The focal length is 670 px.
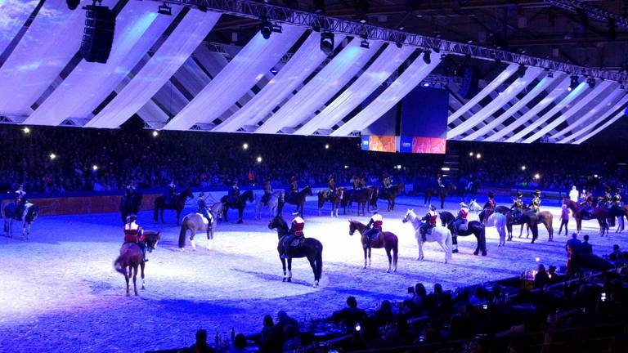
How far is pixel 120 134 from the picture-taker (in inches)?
1363

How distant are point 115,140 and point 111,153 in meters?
0.77

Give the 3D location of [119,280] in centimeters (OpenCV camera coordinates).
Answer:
(-456, 245, 1570)

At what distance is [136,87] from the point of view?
2497cm

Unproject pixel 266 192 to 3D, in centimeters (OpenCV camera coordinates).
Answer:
(-204, 69, 2900)

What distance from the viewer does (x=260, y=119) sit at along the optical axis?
31031 mm

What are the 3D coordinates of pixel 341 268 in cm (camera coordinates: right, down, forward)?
(74, 248, 1805)

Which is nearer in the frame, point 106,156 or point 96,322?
point 96,322

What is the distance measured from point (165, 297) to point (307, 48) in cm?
1509

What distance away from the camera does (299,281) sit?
16250mm

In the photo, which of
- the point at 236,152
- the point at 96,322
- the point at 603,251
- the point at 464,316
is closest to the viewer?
the point at 464,316

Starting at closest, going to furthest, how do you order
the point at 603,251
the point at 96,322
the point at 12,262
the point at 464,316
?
the point at 464,316 → the point at 96,322 → the point at 12,262 → the point at 603,251

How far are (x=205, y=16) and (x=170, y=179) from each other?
13987mm

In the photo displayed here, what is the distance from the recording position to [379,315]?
10000 millimetres

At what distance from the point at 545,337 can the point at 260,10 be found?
16552 mm

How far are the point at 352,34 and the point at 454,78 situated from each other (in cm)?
1848

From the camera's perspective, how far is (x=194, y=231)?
799 inches

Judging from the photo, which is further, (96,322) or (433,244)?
(433,244)

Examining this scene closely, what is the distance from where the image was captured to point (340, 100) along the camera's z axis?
32531 mm

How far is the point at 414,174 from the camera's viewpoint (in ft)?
159

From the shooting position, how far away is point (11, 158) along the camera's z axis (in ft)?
98.3

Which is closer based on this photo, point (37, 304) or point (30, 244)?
point (37, 304)

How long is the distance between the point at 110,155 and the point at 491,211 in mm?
19502
